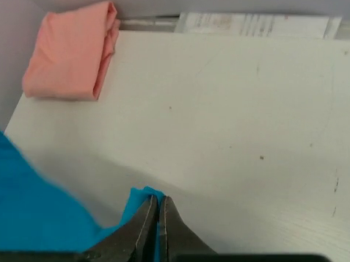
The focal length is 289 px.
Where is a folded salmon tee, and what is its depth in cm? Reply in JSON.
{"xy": [73, 52], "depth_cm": 69.7}
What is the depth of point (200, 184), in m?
0.490
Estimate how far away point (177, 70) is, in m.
0.581
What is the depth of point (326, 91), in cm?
43.6
